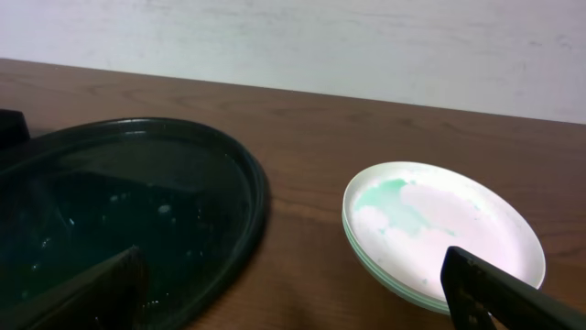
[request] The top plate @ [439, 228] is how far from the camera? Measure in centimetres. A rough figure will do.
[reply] The camera sees the top plate @ [439, 228] at a depth of 31 cm.
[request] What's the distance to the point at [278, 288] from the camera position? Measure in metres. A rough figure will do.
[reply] Along the camera's viewing axis, the point at [278, 288] is 0.26 m out.
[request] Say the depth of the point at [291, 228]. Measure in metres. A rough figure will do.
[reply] The range from the camera to the point at [291, 228] is 0.32 m.
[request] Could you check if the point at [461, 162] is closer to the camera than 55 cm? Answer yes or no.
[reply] Yes.
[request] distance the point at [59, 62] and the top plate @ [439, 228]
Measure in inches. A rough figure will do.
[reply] A string stretched from the point at [59, 62] to the top plate @ [439, 228] would measure 33 in.
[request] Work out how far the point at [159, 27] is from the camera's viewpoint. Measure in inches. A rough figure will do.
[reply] The camera sees the point at [159, 27] at a depth of 23 in.
